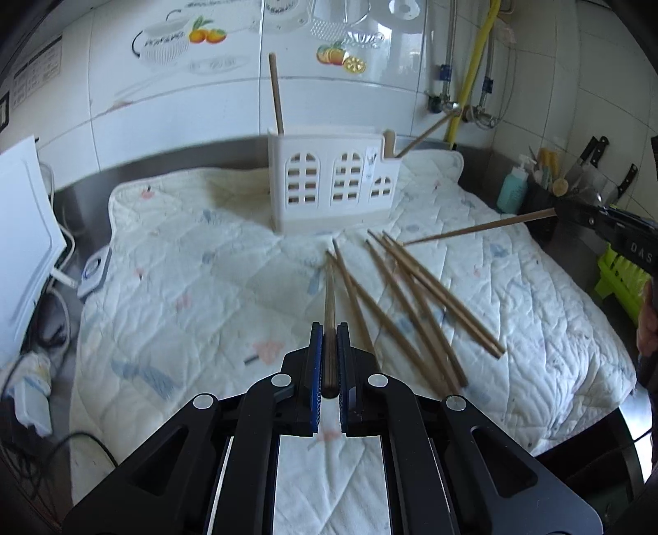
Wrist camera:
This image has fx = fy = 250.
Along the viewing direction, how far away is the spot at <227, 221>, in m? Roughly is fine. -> 0.38
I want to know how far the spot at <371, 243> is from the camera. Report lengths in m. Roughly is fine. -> 0.35
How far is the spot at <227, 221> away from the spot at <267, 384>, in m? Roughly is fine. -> 0.36
